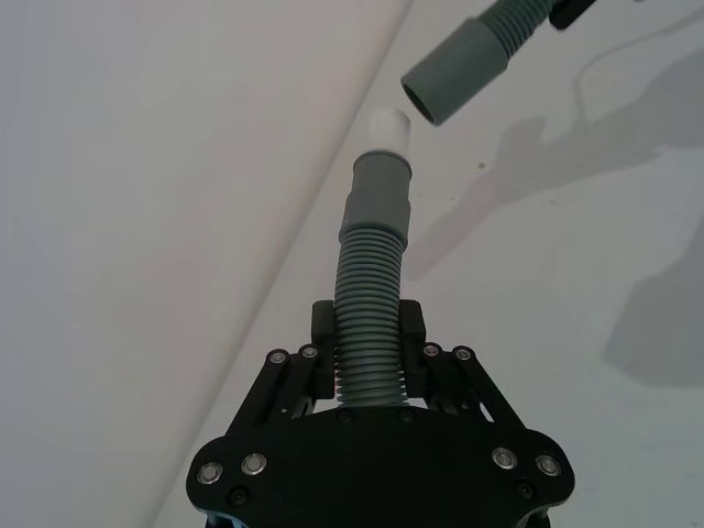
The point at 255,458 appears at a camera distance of 102 millimetres.
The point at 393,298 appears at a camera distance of 163 millimetres.
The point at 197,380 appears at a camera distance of 456 millimetres.
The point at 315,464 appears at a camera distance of 99 millimetres.
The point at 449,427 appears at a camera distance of 112 millimetres.
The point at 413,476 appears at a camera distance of 97 millimetres.
